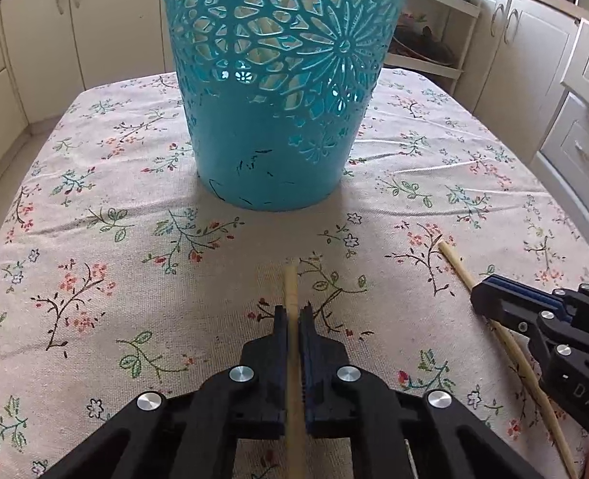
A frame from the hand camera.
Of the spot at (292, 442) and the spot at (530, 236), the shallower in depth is the spot at (292, 442).
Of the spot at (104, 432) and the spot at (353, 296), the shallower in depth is the spot at (104, 432).
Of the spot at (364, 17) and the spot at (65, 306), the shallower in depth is the spot at (364, 17).
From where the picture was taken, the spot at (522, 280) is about 16 centimetres away.
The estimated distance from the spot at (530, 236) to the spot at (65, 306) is 32 centimetres.
